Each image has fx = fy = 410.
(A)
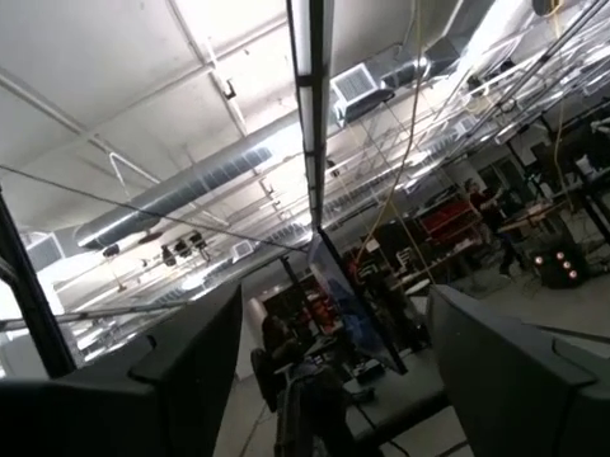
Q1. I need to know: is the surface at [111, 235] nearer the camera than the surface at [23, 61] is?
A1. no

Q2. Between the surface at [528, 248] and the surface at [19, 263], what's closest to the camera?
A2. the surface at [19, 263]

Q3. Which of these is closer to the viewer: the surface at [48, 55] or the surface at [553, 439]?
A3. the surface at [553, 439]

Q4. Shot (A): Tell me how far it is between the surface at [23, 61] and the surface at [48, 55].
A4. 0.13 m

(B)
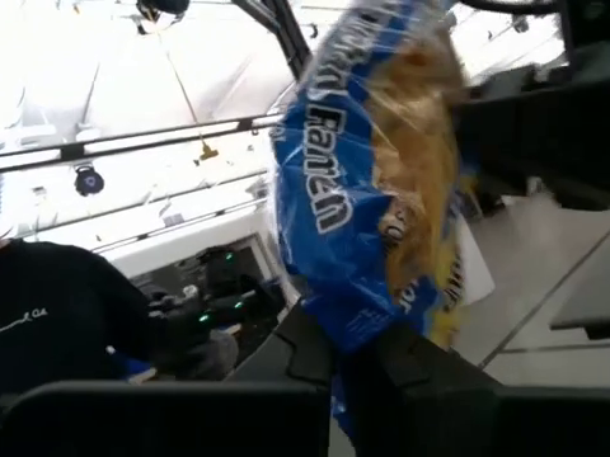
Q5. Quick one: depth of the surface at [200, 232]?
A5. 4.18 m

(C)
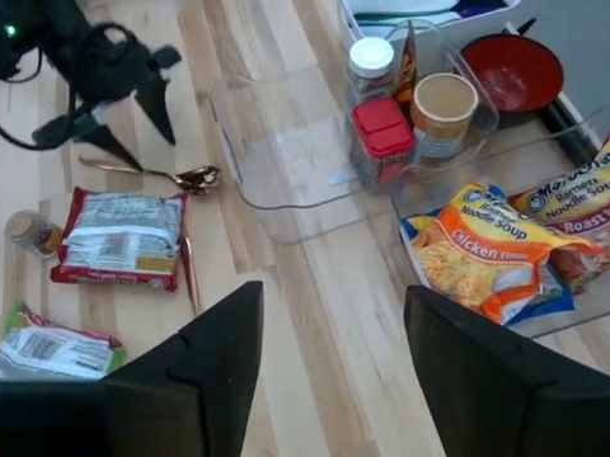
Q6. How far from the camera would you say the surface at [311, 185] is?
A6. 0.49 m

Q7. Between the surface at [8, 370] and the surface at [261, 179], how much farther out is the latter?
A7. 0.12 m

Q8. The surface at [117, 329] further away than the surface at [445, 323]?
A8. yes

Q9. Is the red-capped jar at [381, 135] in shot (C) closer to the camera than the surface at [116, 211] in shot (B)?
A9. yes

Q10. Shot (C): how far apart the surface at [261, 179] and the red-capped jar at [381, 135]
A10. 0.16 m

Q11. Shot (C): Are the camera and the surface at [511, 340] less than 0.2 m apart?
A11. yes

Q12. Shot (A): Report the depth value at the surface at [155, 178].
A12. 3.99 m

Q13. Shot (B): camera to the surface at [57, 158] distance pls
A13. 3.18 m

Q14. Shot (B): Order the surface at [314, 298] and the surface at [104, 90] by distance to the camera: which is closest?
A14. the surface at [314, 298]

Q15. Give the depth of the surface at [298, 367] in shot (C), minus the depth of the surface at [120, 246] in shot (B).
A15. -3.36 m

